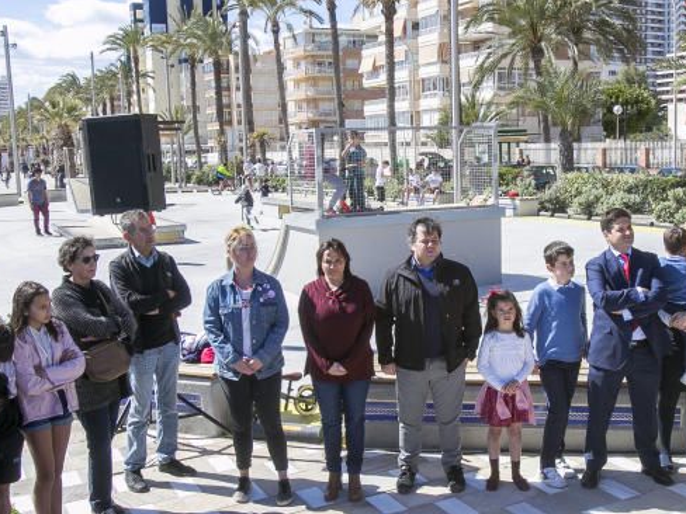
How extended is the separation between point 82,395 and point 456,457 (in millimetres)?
2427

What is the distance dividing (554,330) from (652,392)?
791mm

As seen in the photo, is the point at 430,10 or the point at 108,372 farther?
the point at 430,10

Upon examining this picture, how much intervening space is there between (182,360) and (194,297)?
19.0 ft

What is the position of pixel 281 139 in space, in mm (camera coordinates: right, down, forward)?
(-5379, -10478, 81282)

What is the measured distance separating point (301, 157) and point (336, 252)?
9189 millimetres

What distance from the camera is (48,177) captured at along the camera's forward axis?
209 ft

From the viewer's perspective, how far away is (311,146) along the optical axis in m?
14.2

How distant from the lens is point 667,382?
5.91m

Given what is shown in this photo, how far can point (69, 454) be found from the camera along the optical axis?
22.7 ft

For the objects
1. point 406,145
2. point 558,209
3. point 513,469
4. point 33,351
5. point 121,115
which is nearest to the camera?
point 33,351

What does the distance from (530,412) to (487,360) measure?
0.47 meters

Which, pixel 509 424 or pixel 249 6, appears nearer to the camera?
pixel 509 424

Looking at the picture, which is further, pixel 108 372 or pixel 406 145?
pixel 406 145

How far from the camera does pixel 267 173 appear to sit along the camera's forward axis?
40.8m

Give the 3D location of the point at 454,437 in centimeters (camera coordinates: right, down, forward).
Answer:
(76, 123, 593)

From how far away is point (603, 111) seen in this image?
57.8 m

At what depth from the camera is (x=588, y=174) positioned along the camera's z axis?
27111 mm

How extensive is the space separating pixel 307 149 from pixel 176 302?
8.39 metres

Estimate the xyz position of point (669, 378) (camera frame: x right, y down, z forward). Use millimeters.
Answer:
(2245, 833, 5905)

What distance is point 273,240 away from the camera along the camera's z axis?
22.1m

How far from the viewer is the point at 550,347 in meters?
5.82

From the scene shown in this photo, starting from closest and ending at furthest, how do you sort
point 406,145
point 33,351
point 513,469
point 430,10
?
point 33,351 → point 513,469 → point 406,145 → point 430,10
